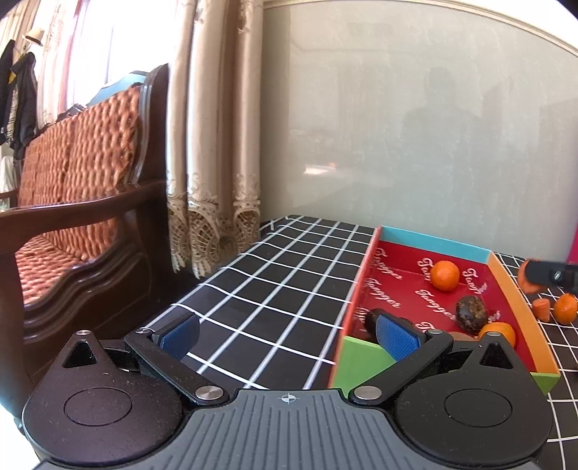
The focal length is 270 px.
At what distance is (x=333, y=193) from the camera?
563 millimetres

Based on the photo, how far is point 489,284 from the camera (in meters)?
0.261

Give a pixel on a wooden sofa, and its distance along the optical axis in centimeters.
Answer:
(76, 203), 36.2 centimeters

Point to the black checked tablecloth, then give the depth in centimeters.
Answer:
[275, 286], 29.6 centimeters

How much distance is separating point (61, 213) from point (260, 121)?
0.458 meters

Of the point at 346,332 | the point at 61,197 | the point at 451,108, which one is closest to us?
the point at 346,332

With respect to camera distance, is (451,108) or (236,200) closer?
(451,108)

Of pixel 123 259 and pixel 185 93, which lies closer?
pixel 185 93

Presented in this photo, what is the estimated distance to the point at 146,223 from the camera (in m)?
0.560

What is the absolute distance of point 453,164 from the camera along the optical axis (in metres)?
0.441

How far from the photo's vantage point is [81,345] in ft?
0.229

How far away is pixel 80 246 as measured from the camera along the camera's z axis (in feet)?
2.132

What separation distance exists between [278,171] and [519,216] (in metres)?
0.549

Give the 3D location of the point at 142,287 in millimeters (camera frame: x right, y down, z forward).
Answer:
(-357, 93, 584)

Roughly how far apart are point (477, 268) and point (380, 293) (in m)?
0.146

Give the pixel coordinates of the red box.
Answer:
(394, 239)

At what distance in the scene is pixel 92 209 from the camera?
0.394 metres

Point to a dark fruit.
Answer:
(370, 318)

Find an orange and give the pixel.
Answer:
(565, 307)

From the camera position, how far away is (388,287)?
0.295 m

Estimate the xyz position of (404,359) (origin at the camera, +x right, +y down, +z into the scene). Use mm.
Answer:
(36, 35, 75)

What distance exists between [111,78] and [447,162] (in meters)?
1.305
